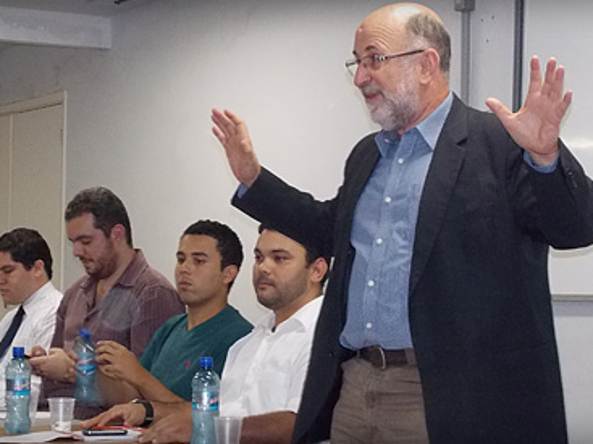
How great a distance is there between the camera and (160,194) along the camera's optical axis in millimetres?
6204

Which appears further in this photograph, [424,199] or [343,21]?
[343,21]

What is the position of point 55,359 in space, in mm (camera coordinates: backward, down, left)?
(-4125, 449, 786)

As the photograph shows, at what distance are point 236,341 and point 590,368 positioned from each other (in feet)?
3.54

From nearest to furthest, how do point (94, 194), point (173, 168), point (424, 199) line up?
point (424, 199) < point (94, 194) < point (173, 168)

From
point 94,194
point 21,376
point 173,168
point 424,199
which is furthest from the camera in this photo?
point 173,168

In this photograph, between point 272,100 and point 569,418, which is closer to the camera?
point 569,418

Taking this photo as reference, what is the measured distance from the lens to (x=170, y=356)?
4.15m

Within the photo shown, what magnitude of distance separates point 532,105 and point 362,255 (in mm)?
451

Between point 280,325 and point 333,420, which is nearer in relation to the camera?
point 333,420

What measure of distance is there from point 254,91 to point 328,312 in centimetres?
335

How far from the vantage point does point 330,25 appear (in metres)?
5.07

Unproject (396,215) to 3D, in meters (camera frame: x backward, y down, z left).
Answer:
(-2.31, -0.01, -0.18)

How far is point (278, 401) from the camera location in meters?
3.43

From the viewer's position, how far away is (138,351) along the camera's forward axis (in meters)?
4.49

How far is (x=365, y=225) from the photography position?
236 cm

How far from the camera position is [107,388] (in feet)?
12.9

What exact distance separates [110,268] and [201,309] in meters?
0.70

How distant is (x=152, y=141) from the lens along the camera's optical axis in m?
6.28

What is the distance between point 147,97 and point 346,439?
4195 mm

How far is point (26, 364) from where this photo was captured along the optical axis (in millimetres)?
3966

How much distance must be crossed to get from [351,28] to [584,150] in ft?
4.64

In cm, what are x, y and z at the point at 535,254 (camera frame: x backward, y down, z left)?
(-223, 6, -42)
